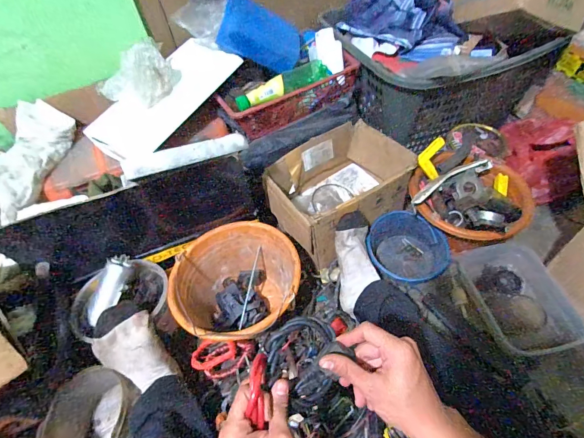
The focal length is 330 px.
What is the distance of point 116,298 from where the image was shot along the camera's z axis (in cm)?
62.1

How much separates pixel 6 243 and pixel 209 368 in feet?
1.315

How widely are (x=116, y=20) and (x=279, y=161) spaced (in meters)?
0.454

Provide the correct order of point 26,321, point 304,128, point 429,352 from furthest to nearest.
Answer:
point 304,128, point 429,352, point 26,321

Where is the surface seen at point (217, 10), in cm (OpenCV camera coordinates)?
(-15.7, -44.2, 74.4)

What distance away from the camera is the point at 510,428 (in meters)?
0.605

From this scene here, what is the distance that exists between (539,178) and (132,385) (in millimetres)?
1034

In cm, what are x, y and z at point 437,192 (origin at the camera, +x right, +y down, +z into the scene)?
(32.6, -5.8, 73.1)

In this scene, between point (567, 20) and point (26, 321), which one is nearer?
point (26, 321)

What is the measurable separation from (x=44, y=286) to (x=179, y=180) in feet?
1.004

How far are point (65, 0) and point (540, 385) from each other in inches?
47.22

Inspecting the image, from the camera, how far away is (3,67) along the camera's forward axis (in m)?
0.721

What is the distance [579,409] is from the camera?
574mm

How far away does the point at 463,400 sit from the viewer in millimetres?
666

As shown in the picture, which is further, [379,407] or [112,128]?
[112,128]

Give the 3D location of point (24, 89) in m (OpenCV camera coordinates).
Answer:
(-0.563, -0.273, 0.761)

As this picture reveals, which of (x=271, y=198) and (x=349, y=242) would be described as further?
(x=271, y=198)

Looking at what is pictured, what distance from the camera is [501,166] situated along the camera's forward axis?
2.458 ft

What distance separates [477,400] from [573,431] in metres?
0.159

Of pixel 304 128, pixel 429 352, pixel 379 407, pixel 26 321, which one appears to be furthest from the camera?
pixel 304 128

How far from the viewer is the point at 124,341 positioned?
57.5 cm

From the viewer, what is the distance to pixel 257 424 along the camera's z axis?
32.1 cm

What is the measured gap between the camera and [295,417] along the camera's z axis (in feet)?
1.851
